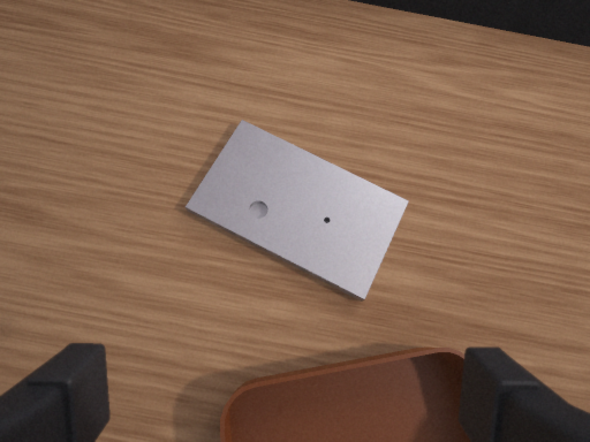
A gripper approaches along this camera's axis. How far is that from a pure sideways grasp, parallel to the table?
Approximately 72°
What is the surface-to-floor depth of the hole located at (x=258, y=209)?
Approximately 0.6 cm
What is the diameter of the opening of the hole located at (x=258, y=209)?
Approximately 1.6 cm
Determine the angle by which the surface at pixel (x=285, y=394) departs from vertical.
Approximately 90°
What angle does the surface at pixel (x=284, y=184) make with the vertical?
Approximately 90°
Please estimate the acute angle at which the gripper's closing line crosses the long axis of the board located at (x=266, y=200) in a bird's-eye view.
Approximately 27°
